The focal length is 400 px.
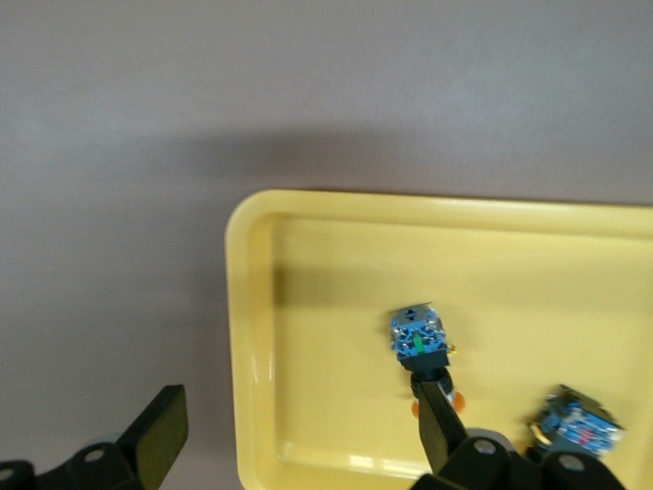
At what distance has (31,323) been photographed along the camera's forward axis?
1.095ft

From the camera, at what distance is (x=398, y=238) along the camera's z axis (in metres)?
0.269

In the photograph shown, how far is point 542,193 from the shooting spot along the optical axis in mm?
247

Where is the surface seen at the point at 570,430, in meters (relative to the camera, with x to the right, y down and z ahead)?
(0.161, 0.123, 0.261)

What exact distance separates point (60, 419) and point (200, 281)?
0.208 metres

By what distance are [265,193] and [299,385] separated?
16.0 cm

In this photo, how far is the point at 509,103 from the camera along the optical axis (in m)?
0.236

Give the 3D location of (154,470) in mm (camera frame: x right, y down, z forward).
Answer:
(-54, 69, 121)

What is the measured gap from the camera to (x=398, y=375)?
0.299m

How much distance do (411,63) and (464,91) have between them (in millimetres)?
36

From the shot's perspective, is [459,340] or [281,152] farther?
[459,340]

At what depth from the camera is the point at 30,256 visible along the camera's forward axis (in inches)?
12.40

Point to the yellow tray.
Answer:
[307,221]

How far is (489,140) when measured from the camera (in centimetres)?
24.3

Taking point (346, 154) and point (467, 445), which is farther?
point (346, 154)

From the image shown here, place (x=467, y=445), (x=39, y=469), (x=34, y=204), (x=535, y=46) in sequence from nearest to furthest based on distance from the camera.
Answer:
(x=467, y=445) < (x=535, y=46) < (x=34, y=204) < (x=39, y=469)

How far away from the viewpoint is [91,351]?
333 mm

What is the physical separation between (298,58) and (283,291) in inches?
6.24
